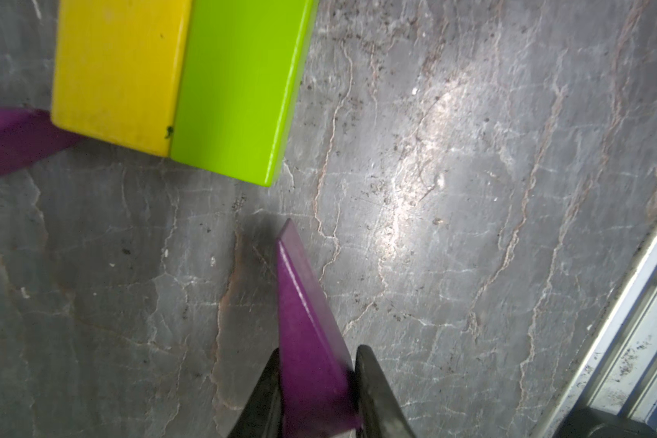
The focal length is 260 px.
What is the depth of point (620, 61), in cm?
10.5
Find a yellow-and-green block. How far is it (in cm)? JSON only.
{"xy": [178, 77], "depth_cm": 6.8}
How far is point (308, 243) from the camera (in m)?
0.110
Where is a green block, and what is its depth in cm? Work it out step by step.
Position in the image: (247, 37)
Endpoints: (184, 68), (296, 94)
Span in the image = sqrt((296 - 184)^2 + (94 - 68)^2) = 115 px
Physical span ≈ 3.0 cm
Distance from the camera = focal length * physical span / span in the image = 260 * 3.0 / 115 = 6.8 cm
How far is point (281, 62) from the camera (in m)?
0.068
